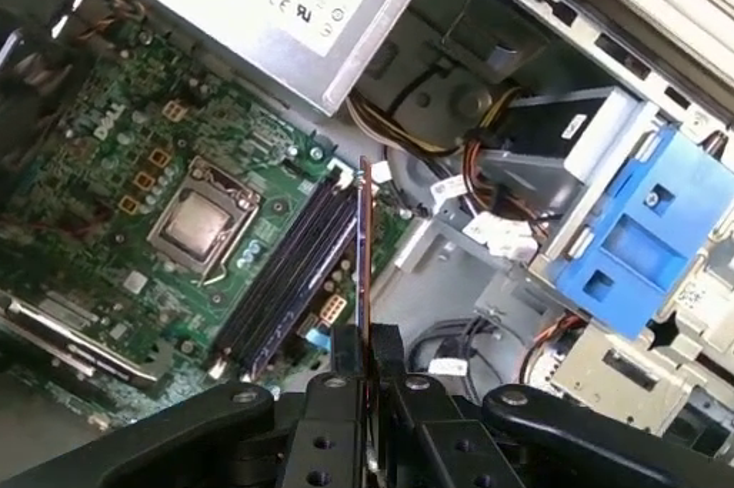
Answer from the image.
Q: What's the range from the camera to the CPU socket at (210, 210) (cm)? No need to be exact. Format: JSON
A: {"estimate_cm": 37}
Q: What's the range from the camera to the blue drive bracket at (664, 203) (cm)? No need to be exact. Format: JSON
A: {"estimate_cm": 24}
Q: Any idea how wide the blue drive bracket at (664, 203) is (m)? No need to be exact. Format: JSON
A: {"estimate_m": 0.04}
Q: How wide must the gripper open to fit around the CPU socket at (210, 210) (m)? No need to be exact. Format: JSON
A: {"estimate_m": 0.05}
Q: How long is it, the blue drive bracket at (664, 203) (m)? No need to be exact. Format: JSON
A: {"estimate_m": 0.08}
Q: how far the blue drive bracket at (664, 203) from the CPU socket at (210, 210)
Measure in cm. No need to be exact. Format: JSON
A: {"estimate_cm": 25}
